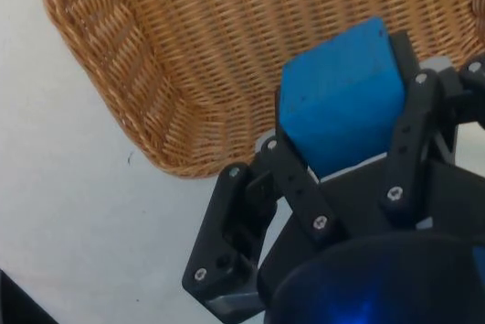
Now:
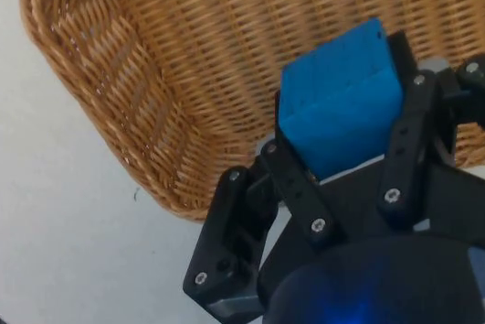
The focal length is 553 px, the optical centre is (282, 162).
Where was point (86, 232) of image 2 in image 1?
[85, 192]
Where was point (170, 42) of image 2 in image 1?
[161, 26]
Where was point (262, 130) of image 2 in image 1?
[238, 102]
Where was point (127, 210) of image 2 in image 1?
[121, 172]
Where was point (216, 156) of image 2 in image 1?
[199, 123]
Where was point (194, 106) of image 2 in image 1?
[181, 80]
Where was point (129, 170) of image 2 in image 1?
[125, 130]
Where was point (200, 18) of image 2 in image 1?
[187, 6]
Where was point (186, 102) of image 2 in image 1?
[174, 77]
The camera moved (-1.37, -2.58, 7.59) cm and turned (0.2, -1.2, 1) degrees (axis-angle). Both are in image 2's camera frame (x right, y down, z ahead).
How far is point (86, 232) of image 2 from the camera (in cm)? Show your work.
Same point in image 1: (85, 192)
Lens distortion: small
Corrected for the turn = (85, 192) rotated by (-0.2, 1.2, -1) degrees = (98, 197)
Disparity in y = 197 - 232 = -35 px
Pixels from centre = 197 - 162 = 35 px
Depth = (focal length × move down - pixels from centre × move ahead) / disparity = (553 × (-2.58) - 35 × 7.59) / (-35) = (-1426.74 - 265.65) / (-35) = -1692.39 / (-35) = 48.4 cm
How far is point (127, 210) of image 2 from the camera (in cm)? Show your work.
Same point in image 1: (121, 172)
Lens distortion: small
Corrected for the turn = (121, 172) rotated by (-0.2, 1.2, -1) degrees = (134, 177)
Disparity in y = 177 - 210 = -33 px
Pixels from centre = 177 - 162 = 15 px
Depth = (focal length × move down - pixels from centre × move ahead) / disparity = (553 × (-2.58) - 15 × 7.59) / (-33) = (-1426.74 - 113.85) / (-33) = -1540.59 / (-33) = 46.7 cm
